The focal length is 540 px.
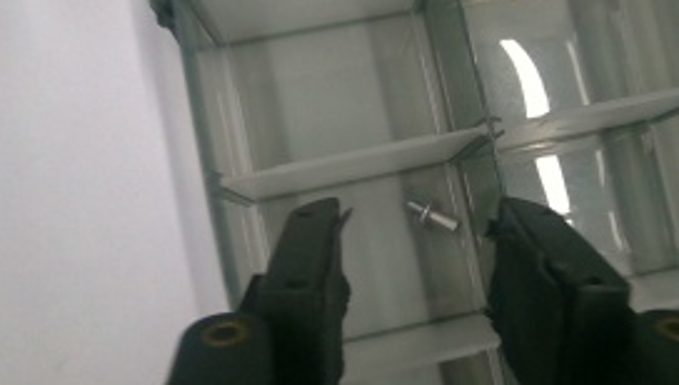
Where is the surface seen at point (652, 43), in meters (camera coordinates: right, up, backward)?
(0.100, 0.047, -0.167)

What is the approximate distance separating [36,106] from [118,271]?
0.056 meters

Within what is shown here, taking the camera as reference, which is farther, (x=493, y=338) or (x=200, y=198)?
(x=200, y=198)

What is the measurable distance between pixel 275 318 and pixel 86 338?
0.116 meters

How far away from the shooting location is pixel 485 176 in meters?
0.139

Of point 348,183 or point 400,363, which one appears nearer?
point 400,363

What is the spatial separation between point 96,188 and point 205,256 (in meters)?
0.039

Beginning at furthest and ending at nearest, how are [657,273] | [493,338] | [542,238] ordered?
[657,273]
[493,338]
[542,238]

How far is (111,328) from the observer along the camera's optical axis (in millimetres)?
164

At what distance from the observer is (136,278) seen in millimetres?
165

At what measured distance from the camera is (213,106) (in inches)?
6.57

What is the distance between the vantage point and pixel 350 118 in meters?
0.166

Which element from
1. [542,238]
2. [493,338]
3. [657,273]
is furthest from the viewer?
[657,273]

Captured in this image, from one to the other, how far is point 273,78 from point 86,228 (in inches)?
2.83

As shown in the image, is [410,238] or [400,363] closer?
[400,363]

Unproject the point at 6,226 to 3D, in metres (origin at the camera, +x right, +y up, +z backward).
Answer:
(-0.099, -0.010, -0.167)

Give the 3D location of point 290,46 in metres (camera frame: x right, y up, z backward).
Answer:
(-0.015, 0.045, -0.168)

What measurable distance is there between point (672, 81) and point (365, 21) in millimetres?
99

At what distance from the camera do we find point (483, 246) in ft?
0.513

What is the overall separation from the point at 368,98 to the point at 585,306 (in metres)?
0.110

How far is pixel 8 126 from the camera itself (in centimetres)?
16.9

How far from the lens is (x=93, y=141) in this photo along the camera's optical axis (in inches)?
6.63

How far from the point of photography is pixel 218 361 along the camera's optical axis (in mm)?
63
